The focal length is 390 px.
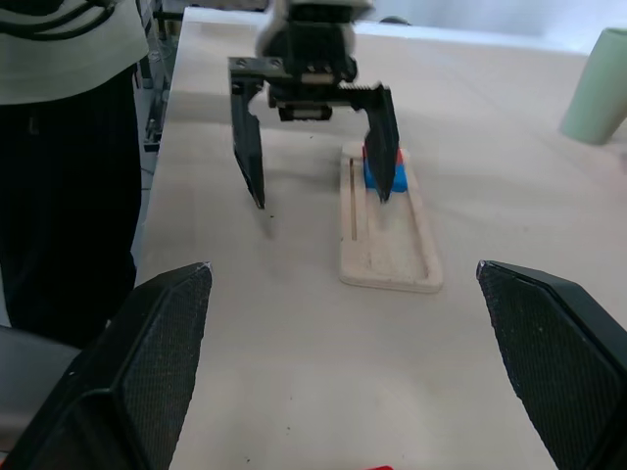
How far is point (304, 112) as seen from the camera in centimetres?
26.1

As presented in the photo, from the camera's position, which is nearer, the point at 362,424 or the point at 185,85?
the point at 362,424

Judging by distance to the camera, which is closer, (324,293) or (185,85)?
(324,293)

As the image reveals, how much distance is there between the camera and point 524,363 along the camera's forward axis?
3.23 inches

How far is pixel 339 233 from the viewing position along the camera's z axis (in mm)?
240

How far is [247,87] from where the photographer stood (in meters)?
0.228

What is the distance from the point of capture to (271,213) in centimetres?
25.1

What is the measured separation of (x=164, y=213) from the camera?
24.4 cm

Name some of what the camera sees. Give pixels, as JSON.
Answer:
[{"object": "blue letter block", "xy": [369, 175]}]

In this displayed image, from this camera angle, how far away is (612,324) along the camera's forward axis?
66mm

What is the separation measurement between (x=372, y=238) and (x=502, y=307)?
14.9 cm

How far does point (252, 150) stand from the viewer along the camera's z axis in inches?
8.80

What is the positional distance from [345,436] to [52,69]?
0.482m

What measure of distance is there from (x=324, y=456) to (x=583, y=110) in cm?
43.7

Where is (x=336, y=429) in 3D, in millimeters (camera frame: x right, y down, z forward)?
(11, 76, 151)

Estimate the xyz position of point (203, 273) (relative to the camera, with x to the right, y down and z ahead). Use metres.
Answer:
(-0.025, 0.009, 0.093)

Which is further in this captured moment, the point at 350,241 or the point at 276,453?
the point at 350,241

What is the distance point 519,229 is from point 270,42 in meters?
0.203
